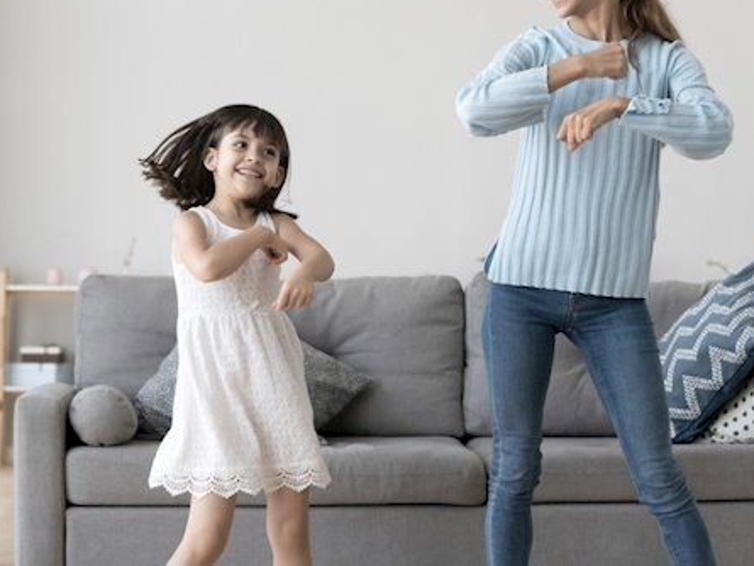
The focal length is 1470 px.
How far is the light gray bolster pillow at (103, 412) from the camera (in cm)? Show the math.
Edges: (68, 415), (138, 415)
Real span ≈ 15.8 cm
Apparent span = 138 − 68 = 70 px
Distance from the camera = focal length × real span ÷ apparent span = 1470 × 15.8 ÷ 70 = 331.8 cm
